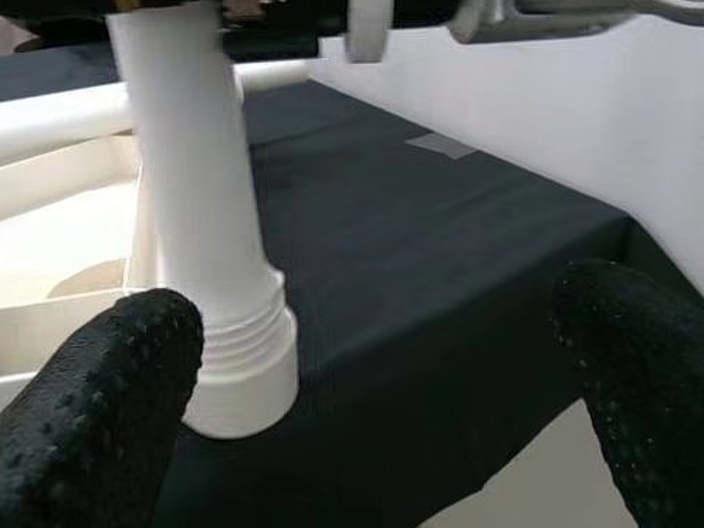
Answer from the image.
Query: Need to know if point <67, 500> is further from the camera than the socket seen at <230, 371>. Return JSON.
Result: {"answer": false}
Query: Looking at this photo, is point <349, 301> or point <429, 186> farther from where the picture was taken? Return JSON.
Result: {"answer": "point <429, 186>"}
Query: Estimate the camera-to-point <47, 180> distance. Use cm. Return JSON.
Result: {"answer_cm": 40.9}
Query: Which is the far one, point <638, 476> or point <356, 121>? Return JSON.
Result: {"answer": "point <356, 121>"}
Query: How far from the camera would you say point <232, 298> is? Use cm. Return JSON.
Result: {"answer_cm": 22.1}
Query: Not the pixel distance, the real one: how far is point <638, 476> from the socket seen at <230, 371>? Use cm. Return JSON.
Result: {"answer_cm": 17.0}
